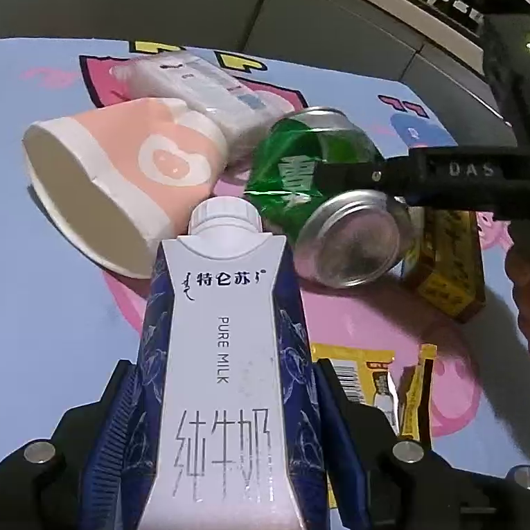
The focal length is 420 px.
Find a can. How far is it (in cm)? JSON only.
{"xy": [352, 236], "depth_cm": 19.6}
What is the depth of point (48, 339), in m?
0.162
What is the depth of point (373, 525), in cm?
6.0
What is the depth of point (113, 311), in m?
0.181
